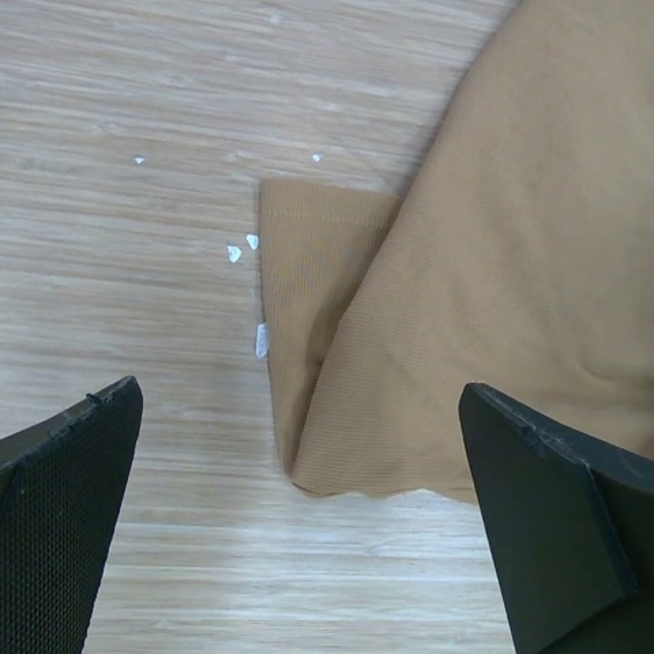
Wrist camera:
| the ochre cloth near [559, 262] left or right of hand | right |
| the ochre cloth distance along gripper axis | 11.7 centimeters |
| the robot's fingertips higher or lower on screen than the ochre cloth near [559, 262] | lower |
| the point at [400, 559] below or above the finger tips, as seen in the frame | below |
